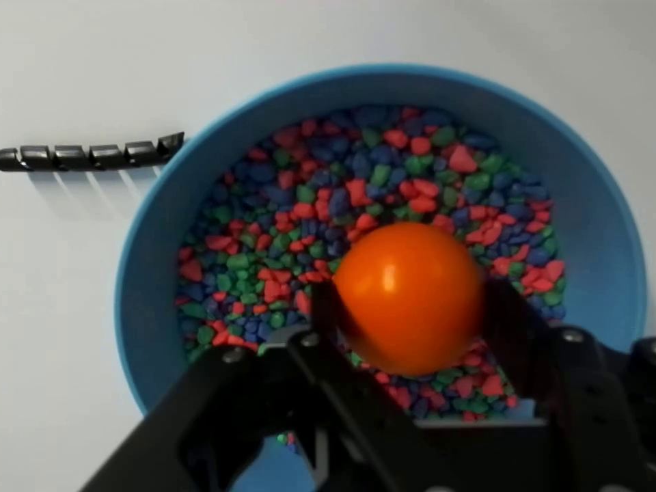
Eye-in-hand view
Is the orange ball at x=408, y=269 nearer to the camera than point x=16, y=343, or the other way round?
Answer:
orange ball at x=408, y=269
distance from camera to point x=227, y=188 in meters?
Answer:
0.175
In terms of distance from the camera, does point x=482, y=187 exceed point x=97, y=242? True or false?
Answer:
false
Which of point x=585, y=403 and point x=430, y=230 is the camera farther from?
Answer:
point x=430, y=230
So how far away from us is point x=181, y=182 in this picture in meters?
Answer:
0.157
The orange ball at x=408, y=269 is how far from point x=16, y=343 in meters?
Answer:
0.202
